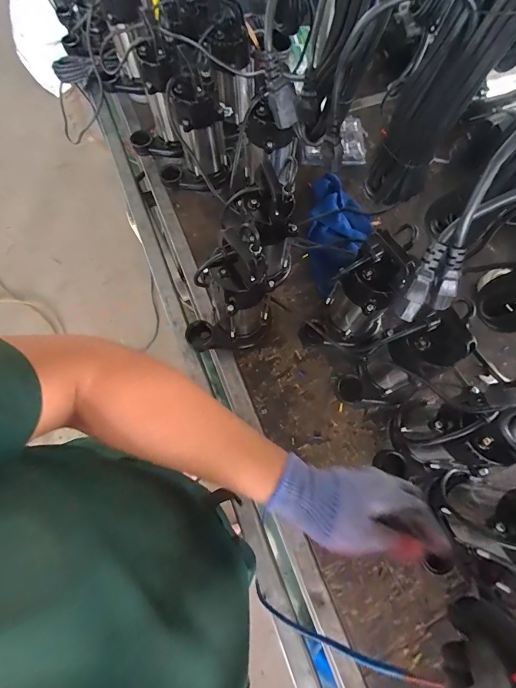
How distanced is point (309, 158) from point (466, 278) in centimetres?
60.5

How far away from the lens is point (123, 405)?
34.8cm

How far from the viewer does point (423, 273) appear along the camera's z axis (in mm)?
262

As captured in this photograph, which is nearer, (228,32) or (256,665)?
(228,32)

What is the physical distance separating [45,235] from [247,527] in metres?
1.758

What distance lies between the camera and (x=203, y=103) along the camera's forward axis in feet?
1.999

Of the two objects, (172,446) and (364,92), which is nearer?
(172,446)

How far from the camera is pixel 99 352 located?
0.345 metres

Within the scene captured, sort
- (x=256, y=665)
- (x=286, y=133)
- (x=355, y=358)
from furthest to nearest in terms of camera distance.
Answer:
1. (x=256, y=665)
2. (x=355, y=358)
3. (x=286, y=133)

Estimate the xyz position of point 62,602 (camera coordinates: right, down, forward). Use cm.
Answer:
(-11.3, 14.6, 23.3)

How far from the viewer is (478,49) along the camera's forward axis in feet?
0.809

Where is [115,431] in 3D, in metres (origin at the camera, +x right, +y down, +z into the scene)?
(-0.134, 0.077, 0.353)

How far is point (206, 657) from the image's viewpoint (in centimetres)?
32.4

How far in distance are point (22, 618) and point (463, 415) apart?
0.471 metres

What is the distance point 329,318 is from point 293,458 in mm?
382

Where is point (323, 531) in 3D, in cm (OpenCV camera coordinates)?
(6.4, 17.4, 37.1)

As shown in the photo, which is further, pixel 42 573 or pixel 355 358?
pixel 355 358

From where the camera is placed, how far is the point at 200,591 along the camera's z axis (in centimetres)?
36.5

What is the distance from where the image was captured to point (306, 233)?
0.798 meters

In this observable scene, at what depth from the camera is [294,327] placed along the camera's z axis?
776 mm

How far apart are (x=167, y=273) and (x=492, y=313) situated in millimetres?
654

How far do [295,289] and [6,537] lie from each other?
662 mm

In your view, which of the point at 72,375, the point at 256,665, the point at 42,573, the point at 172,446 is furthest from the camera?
the point at 256,665
